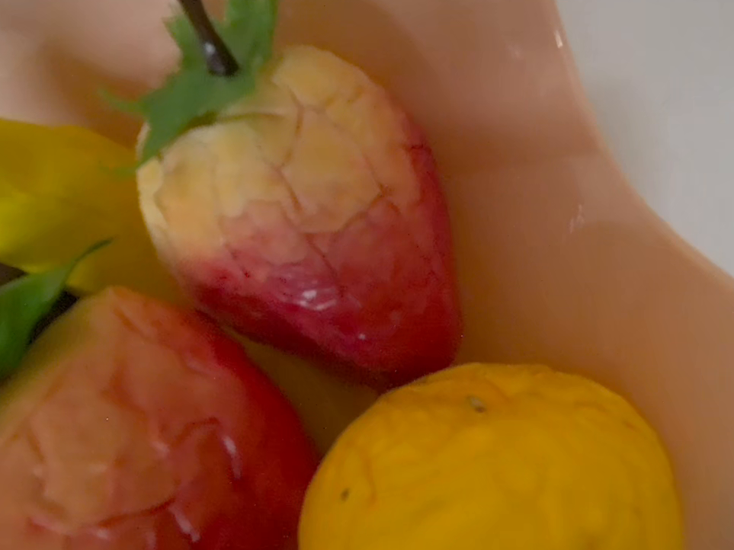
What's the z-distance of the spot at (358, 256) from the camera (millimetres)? About 79 mm.
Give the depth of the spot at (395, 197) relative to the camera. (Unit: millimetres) It's about 79 mm away.
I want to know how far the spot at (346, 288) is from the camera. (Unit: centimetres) Roughly 8.0 cm from the viewpoint.
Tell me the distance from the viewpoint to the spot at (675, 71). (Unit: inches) About 5.0 in from the camera.
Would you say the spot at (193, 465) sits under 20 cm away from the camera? yes
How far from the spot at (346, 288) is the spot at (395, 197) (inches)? They're about 0.6 in apart.
